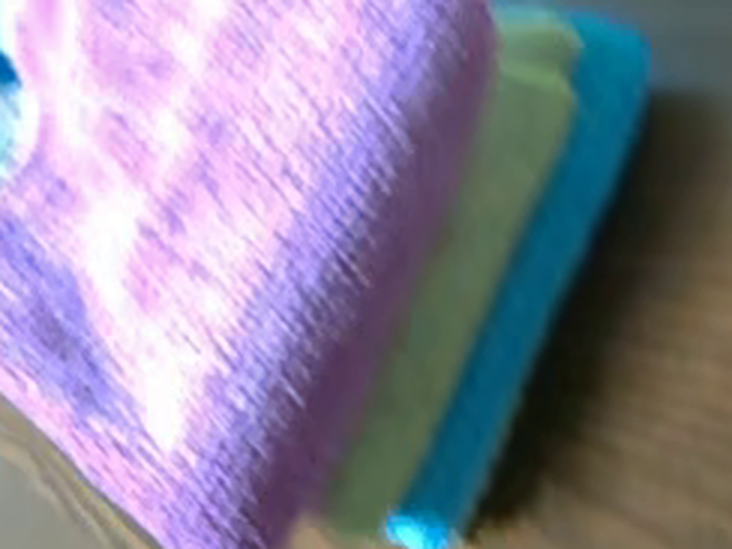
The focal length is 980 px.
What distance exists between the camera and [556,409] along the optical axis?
0.757 feet

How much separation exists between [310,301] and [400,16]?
52 mm

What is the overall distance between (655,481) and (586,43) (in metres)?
0.104

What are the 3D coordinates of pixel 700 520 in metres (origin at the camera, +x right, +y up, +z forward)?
(0.066, -0.049, 0.184)

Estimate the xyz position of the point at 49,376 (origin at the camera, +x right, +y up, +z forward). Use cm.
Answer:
(-6.7, -2.2, 22.8)

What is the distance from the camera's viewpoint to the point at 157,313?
20.1 cm

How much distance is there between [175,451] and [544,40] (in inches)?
4.52

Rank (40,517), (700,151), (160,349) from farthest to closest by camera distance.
(40,517), (700,151), (160,349)

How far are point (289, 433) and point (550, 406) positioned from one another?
77 millimetres

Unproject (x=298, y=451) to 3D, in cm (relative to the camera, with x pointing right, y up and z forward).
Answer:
(-1.2, -3.3, 18.6)

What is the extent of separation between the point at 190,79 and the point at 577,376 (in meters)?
0.108

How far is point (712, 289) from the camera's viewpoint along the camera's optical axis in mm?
204

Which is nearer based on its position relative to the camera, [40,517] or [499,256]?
[499,256]

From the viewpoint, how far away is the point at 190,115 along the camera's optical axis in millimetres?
204

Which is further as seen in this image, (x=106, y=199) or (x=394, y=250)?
(x=106, y=199)

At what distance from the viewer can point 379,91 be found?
0.570 feet

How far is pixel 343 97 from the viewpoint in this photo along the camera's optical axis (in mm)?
176

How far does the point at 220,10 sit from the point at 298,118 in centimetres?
3.7

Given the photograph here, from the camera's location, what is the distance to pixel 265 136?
186 millimetres

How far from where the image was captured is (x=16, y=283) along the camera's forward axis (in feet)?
0.841

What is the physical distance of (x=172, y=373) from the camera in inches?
7.59

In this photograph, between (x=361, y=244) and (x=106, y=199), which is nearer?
(x=361, y=244)

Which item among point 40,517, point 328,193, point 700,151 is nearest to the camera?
point 328,193
